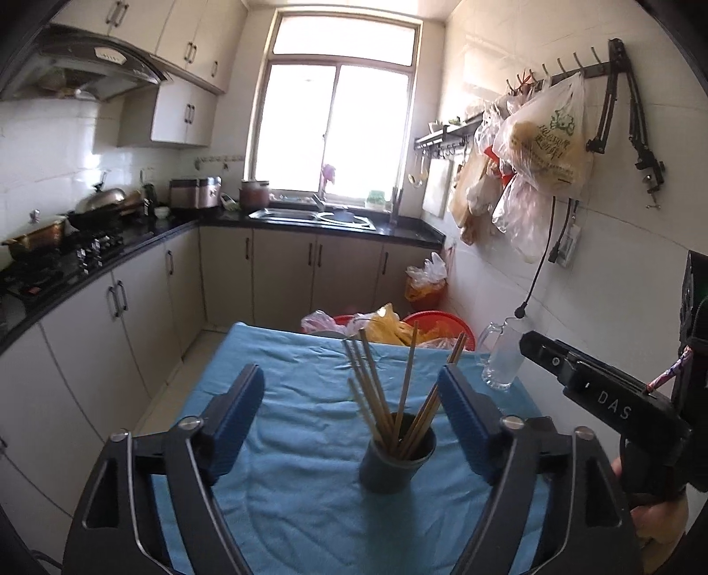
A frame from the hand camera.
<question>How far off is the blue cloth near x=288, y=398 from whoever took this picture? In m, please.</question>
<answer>0.446 m or so.</answer>
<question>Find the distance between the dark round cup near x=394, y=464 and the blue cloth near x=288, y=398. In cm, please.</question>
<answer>I get 24.3 cm.</answer>
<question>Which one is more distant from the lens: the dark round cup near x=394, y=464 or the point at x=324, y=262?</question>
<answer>The point at x=324, y=262 is farther.</answer>
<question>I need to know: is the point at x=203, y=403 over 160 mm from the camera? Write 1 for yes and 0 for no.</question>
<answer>1</answer>
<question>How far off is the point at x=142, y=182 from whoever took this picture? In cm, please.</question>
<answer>About 131.8 cm.</answer>
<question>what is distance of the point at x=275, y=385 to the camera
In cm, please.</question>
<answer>About 47.0 cm from the camera.</answer>
